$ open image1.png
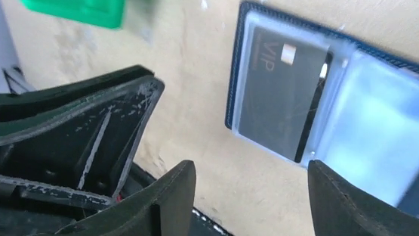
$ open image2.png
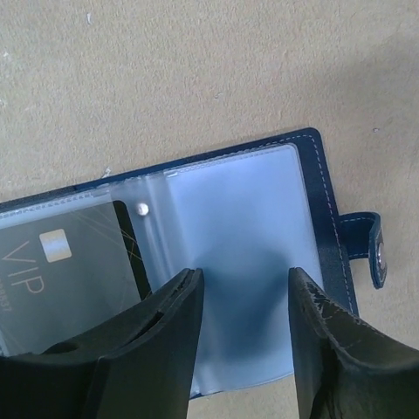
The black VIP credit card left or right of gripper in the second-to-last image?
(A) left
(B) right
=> B
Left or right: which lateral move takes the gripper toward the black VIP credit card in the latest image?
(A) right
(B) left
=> B
